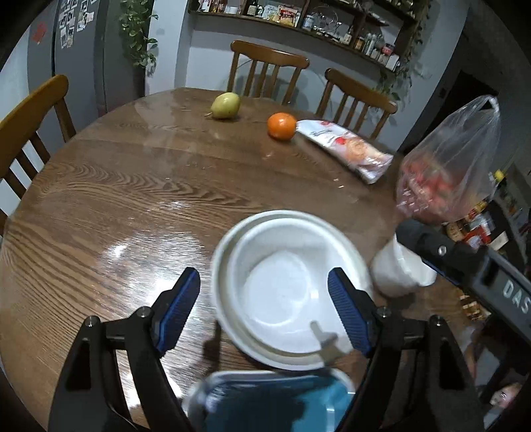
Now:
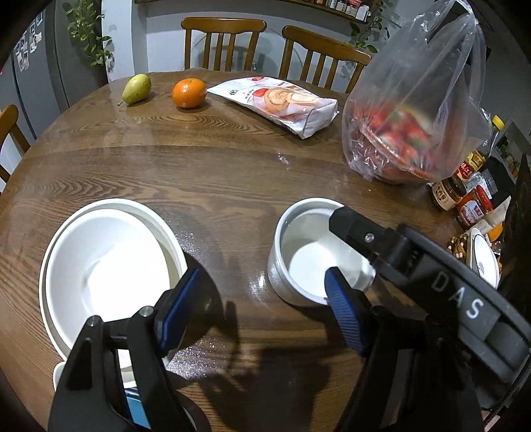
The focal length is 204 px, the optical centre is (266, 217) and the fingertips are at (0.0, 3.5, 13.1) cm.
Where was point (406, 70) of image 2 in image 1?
[446, 145]
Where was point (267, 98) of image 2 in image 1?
[348, 147]
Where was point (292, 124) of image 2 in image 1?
[366, 172]
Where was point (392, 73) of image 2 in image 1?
[438, 146]
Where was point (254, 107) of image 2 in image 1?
[333, 151]
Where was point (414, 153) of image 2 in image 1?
[442, 202]
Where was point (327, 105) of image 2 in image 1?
[388, 160]
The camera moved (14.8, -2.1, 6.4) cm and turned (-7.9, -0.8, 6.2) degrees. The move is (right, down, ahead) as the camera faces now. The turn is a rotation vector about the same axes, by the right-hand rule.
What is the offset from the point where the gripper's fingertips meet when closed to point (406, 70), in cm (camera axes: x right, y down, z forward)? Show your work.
In image 1: (446, 145)
Lens distortion: too large to triangulate
Depth by eye ~ 14.6 cm
Right of the camera ~ 16.1 cm
Down from the camera ~ -17.0 cm
From the fingertips = (right, down, depth) - fingertips = (16.1, -17.0, 14.6) - (0.0, 3.5, 13.1) = (16.1, -20.5, 1.5) cm
Is that point where the fingertips would close? no
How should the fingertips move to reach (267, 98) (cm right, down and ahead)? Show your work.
In image 1: (348, 147)
Lens distortion: too large to triangulate
Depth by eye ~ 27.9 cm
Right of the camera ~ 0.1 cm
Down from the camera ~ -18.5 cm
From the fingertips = (right, down, depth) - fingertips = (0.1, -18.5, 27.9) - (0.0, 3.5, 13.1) = (0.1, -22.0, 14.8) cm
Is that point where the fingertips would close? no
